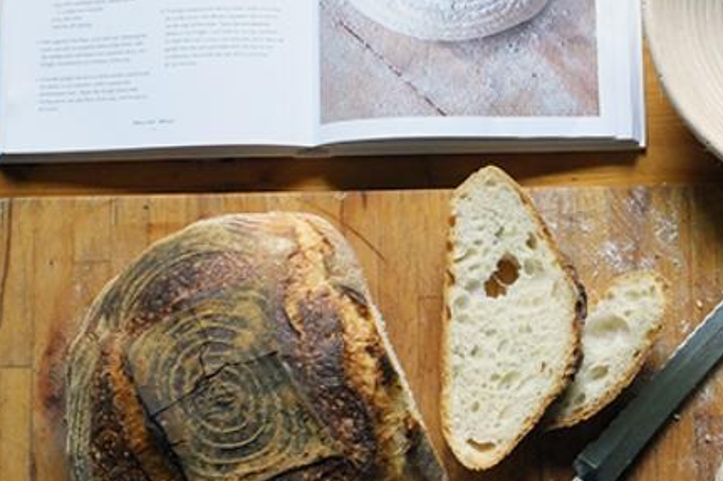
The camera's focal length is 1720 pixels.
Operator: the depth at the sliced bread piece at (502, 320)?
A) 0.951 metres
B) 1.682 metres
Robot: A) 0.951 metres
Operator: How far off is the bread knife from whoever took this picture?
A) 0.953 metres
B) 1.925 metres
Robot: A) 0.953 metres
Operator: What is the distance between the camera and point (621, 289)?
A) 0.439 metres
B) 0.957 metres
C) 0.648 metres
Robot: B) 0.957 metres
Operator: Camera distance of the round sourdough loaf?
A) 0.871 metres
B) 1.814 metres
Robot: A) 0.871 metres
Operator: Find the real distance, not the image one, between the sliced bread piece at (502, 320) and the round sourdough loaf at (250, 424).
A) 0.158 metres
B) 0.094 metres
C) 0.056 metres
Robot: A) 0.158 metres
Operator: Point (661, 357): more than 0.6 metres from the lens or not?
A) No
B) Yes
Robot: B) Yes
Operator: What distance is point (584, 377) from the camera at?
A) 0.561 metres
B) 0.331 metres
C) 1.613 metres
D) 0.952 metres
Robot: D) 0.952 metres
Operator: What's the 3D distance point (621, 289) to the bread knife at (633, 436)?
A) 0.143 metres
B) 0.434 metres
C) 0.249 metres
D) 0.082 metres
Robot: D) 0.082 metres
